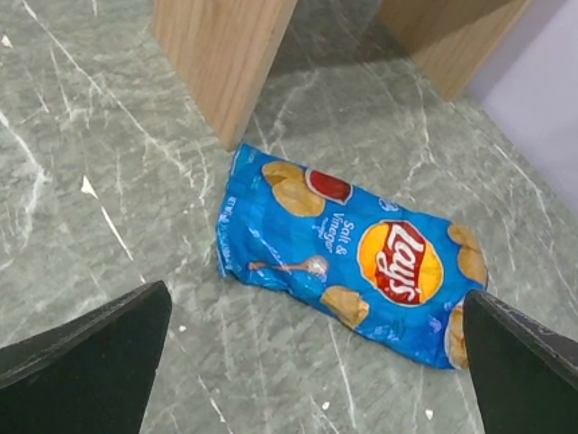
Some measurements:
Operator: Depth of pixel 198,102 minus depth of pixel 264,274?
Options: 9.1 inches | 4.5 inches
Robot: 4.5 inches
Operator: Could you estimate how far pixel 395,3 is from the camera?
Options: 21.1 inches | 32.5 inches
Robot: 32.5 inches
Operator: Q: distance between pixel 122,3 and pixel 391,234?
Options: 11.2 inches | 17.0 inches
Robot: 17.0 inches
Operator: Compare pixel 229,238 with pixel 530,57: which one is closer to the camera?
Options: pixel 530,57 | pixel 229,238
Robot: pixel 229,238
